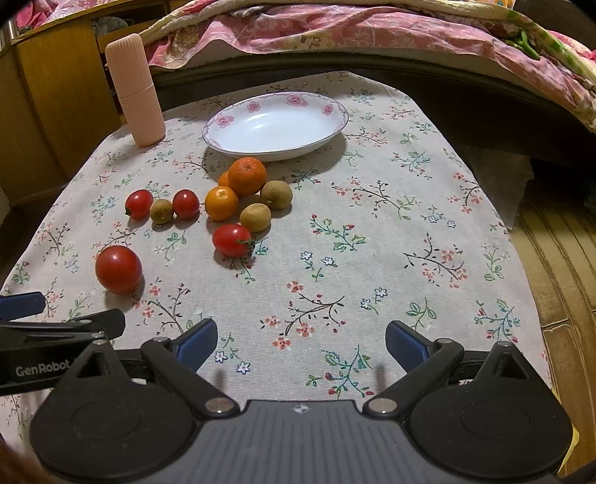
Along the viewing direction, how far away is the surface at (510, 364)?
6.6 cm

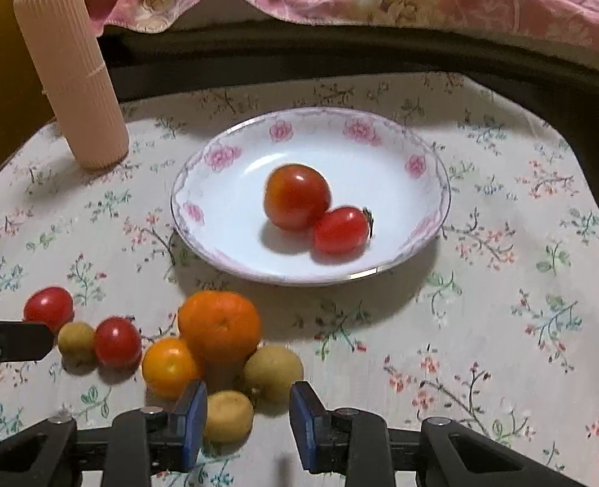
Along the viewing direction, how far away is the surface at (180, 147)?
38.3 cm

